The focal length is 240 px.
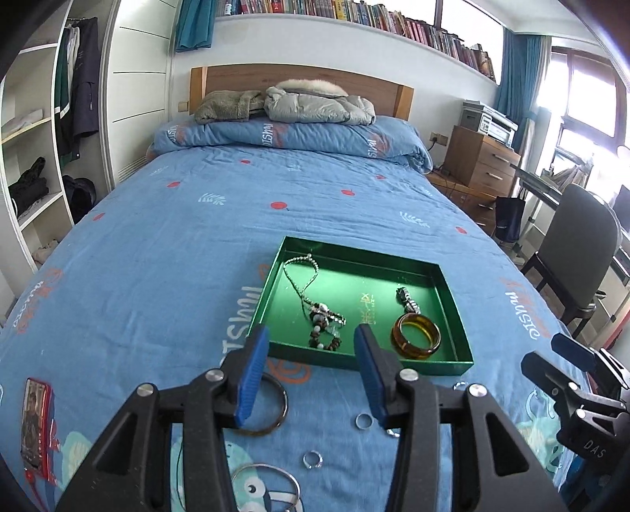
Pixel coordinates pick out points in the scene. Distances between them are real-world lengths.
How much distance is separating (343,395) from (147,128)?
1.779 m

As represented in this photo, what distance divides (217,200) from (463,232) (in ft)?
2.399

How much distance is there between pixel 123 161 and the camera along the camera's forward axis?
0.980 meters

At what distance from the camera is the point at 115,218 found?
48.6cm

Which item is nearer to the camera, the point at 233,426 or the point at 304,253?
the point at 233,426

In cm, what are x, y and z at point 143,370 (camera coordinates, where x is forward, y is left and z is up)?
(22.6, 20.9, -13.1)

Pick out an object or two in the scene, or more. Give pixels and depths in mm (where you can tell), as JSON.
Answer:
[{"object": "small watch", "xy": [408, 301], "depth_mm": 367}, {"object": "chair", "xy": [579, 252]}, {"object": "amber bangle", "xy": [415, 337]}, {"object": "dark bangle", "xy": [278, 410]}, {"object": "silver bead necklace", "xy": [303, 275]}, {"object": "green tray", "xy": [276, 271]}]

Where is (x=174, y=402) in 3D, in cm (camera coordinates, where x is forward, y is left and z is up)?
(6.4, 4.8, -4.8)

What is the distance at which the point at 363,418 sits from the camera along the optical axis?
0.746ft

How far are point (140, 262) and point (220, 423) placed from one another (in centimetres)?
42.7

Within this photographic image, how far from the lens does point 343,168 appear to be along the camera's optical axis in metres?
0.951

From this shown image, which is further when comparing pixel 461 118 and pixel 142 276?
pixel 461 118

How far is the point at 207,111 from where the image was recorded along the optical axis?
3.127ft

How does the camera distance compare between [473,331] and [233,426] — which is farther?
[473,331]

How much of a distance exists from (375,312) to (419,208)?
0.533m

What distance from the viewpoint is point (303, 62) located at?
1.206 m

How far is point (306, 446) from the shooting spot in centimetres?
20.1

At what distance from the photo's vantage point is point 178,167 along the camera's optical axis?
2.609 feet
